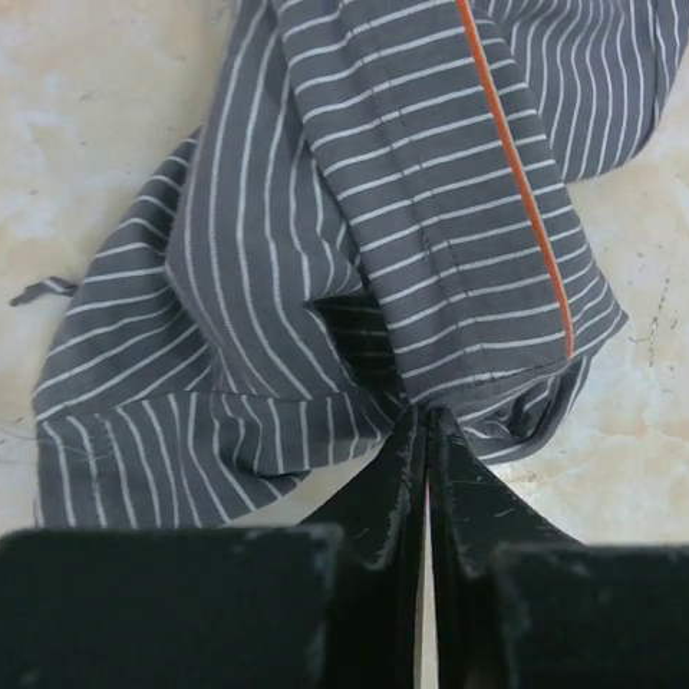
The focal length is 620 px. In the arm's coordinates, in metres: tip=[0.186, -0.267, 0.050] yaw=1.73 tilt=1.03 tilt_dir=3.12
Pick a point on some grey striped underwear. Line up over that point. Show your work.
Grey striped underwear: at (343, 273)
Going straight down, the gripper lands at: (390, 425)
Gap right in the image ≈ -0.022 m
Gap up in the image ≈ 0.034 m
Image right, in the arm's axes = (cos(yaw), sin(yaw)) = (cos(1.73), sin(1.73)) = (-0.159, 0.987)
Image up, in the arm's axes = (-sin(yaw), cos(yaw)) = (-0.987, -0.159)
Move = gap right · image right + gap up · image up = -0.022 · (-0.159, 0.987) + 0.034 · (-0.987, -0.159) = (-0.030, -0.027) m
Target = tip + move = (0.186, -0.267) + (-0.030, -0.027) = (0.156, -0.294) m
Distance to move = √((-0.030)² + (-0.027)²) = 0.040 m
Already lined up (within 0.02 m)? 0.040 ≥ 0.02, so no
